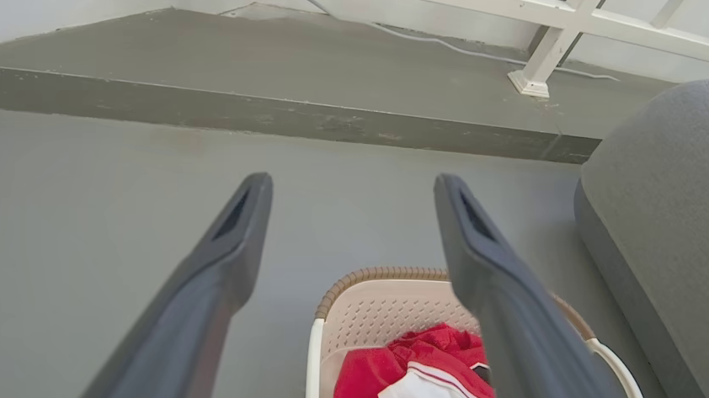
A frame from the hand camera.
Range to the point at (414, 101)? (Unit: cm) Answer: The camera is 71.5 cm from the point at (414, 101).
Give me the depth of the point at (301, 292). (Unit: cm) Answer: Estimated at 51.5 cm.
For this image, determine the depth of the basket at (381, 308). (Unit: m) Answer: The depth is 0.412 m.
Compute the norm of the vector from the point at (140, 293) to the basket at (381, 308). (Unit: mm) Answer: It's about 272 mm.
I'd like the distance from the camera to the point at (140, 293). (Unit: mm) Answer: It's 460 mm away.
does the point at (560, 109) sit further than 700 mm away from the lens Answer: yes
